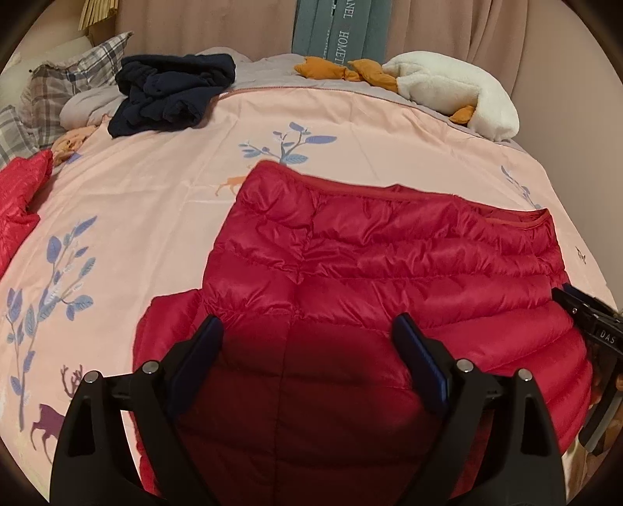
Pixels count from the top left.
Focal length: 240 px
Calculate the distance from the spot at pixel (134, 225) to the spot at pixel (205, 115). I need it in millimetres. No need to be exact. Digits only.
324
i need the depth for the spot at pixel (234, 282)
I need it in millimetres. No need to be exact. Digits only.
127
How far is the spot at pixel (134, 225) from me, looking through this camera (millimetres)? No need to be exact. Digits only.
213
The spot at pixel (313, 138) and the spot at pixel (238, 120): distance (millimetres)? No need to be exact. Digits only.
167
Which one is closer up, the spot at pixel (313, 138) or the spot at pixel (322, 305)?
spot at pixel (322, 305)
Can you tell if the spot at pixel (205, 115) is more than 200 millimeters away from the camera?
Yes.
